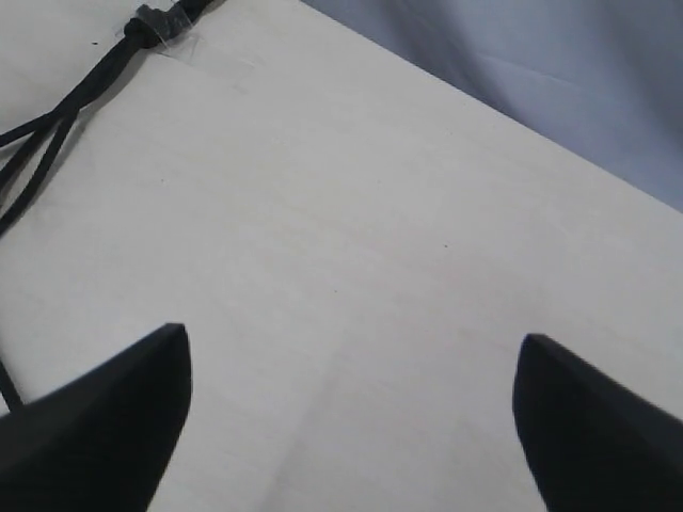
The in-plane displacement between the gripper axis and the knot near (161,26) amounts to 0.130 m to the left and 0.081 m up.
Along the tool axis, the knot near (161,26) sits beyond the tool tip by 0.320 m.
